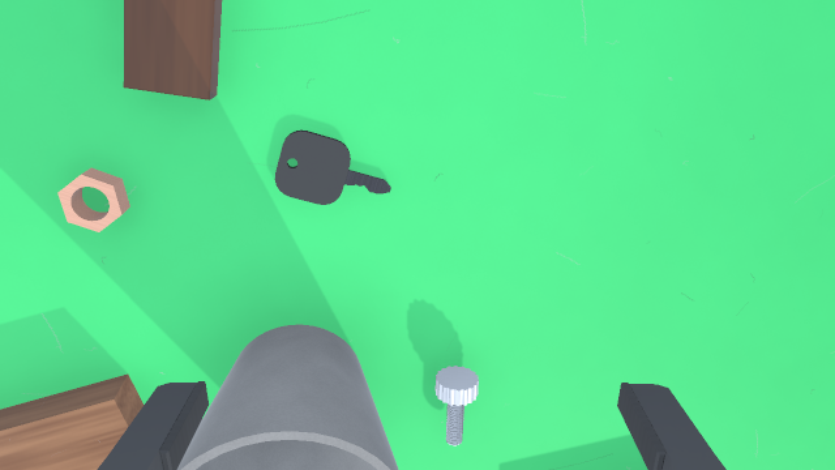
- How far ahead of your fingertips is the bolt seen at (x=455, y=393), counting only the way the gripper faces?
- 11.8 cm
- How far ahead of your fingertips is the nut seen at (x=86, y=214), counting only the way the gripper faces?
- 11.5 cm
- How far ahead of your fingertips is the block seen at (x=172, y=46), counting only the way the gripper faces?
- 11.4 cm
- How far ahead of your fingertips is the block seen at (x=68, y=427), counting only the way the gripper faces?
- 9.8 cm
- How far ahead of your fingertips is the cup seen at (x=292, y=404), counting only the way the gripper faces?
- 6.1 cm
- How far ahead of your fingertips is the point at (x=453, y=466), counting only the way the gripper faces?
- 13.5 cm
